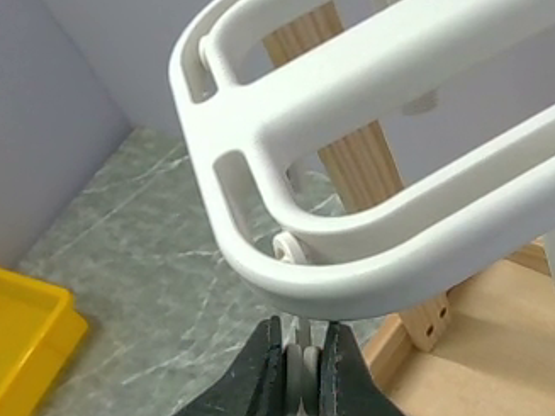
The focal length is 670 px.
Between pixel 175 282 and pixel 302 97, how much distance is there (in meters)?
0.68

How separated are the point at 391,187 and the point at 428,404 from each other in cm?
21.9

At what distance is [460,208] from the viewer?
0.13 metres

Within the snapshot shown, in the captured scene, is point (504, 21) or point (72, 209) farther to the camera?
point (72, 209)

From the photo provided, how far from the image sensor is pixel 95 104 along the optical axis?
3.424 feet

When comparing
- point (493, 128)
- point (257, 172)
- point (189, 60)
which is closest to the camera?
point (257, 172)

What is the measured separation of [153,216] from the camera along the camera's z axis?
917mm

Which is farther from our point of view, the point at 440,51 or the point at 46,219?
the point at 46,219

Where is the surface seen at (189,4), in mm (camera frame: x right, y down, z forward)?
(-93, -216, 736)

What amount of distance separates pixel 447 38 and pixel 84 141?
3.095 ft

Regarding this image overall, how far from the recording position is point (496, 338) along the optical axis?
59.8 centimetres

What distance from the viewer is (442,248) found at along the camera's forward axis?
125 millimetres

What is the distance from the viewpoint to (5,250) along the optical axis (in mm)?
982

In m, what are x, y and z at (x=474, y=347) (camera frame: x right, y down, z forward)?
(0.183, 0.129, 0.600)

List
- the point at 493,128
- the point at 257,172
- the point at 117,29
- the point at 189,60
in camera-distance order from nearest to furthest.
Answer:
the point at 257,172, the point at 189,60, the point at 493,128, the point at 117,29

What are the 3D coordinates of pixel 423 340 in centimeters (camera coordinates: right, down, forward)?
(13.7, 12.4, 60.9)

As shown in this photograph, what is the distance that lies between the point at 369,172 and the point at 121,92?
25.50 inches

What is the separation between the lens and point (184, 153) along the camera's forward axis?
38.57 inches

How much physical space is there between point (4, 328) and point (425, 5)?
84.9 centimetres

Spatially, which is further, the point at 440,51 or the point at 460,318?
the point at 460,318

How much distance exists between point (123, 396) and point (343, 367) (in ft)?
2.24

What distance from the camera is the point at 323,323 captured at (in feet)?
0.45

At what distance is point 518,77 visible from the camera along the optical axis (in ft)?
1.77
